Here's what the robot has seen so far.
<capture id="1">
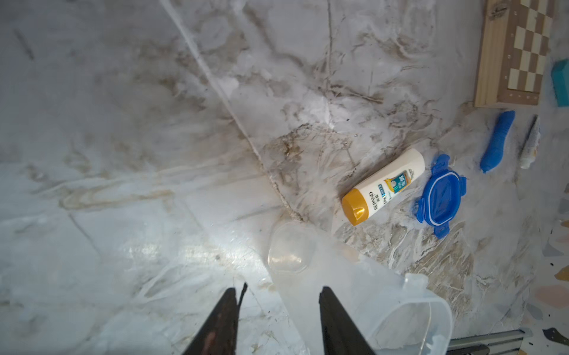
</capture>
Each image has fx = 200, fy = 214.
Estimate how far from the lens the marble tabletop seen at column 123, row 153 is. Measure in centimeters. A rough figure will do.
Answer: 16 cm, roughly.
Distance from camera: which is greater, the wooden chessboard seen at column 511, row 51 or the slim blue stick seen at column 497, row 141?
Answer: Farther: the slim blue stick
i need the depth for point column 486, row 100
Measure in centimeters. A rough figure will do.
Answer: Approximately 30 cm.
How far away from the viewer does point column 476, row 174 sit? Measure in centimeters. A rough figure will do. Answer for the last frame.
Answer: Roughly 35 cm.
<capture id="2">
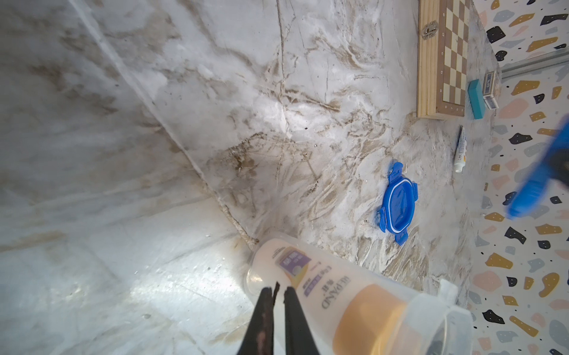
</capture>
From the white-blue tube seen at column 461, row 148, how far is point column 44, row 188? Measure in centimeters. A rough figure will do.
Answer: My estimate is 63 cm.
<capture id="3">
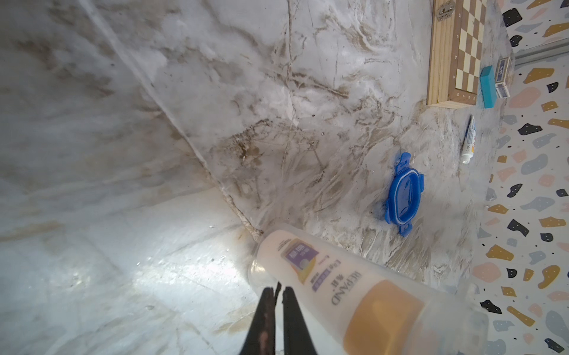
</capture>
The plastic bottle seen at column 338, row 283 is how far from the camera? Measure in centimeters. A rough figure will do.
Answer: Its depth is about 11 cm.
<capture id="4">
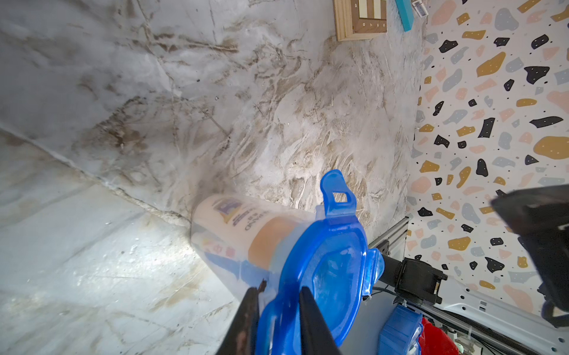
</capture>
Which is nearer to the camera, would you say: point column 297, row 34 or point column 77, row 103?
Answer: Point column 77, row 103 is in front.
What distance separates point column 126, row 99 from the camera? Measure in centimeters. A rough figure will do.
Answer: Approximately 15 cm.
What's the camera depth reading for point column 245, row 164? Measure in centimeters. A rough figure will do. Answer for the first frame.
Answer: About 20 cm from the camera.
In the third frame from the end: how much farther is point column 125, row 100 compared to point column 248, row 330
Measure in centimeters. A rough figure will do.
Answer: Estimated 6 cm.
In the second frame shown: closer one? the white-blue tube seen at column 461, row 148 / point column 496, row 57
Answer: The white-blue tube seen at column 461, row 148, it seems.
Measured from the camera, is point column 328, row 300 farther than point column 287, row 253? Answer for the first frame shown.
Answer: no
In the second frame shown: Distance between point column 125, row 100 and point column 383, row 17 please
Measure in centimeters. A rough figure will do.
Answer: The distance is about 32 cm.
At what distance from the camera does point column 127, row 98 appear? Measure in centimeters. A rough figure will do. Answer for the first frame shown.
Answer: 16 cm from the camera.
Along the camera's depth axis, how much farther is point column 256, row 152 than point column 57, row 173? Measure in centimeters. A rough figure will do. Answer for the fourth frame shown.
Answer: I'd say 11 cm.
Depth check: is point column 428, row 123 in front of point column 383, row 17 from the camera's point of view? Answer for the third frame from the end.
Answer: no
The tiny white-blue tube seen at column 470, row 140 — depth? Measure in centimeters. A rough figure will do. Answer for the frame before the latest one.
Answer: Roughly 43 cm.
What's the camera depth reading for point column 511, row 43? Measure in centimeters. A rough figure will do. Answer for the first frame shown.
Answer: 28 cm.
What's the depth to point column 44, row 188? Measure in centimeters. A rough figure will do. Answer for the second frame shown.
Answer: I'd estimate 11 cm.
